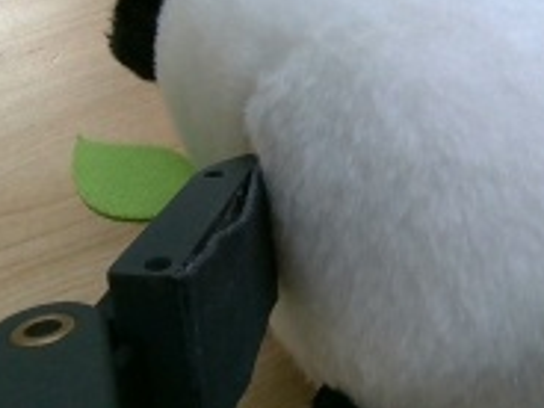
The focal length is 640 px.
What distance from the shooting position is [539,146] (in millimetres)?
92

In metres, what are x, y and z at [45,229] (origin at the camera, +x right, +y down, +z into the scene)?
(-0.056, 0.006, 0.179)

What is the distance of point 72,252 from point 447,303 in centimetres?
11.6

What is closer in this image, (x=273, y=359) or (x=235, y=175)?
(x=235, y=175)

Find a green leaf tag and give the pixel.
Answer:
[131,181]

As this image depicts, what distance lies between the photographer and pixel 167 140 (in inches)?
7.83

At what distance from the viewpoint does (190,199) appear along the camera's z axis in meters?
0.089

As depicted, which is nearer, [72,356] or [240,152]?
[72,356]

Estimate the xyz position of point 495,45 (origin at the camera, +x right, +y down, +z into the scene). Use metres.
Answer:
(0.035, -0.025, 0.095)

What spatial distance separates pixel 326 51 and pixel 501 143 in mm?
29

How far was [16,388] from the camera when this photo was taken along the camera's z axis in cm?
6.5

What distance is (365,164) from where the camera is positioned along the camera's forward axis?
0.086 m

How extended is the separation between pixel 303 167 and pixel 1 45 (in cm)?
15.6

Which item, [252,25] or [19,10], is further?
[19,10]

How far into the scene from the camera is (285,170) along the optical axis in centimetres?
9.5

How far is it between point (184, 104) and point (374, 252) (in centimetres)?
5.3

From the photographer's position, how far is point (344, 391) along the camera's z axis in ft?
0.322

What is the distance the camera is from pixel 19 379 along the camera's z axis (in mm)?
67
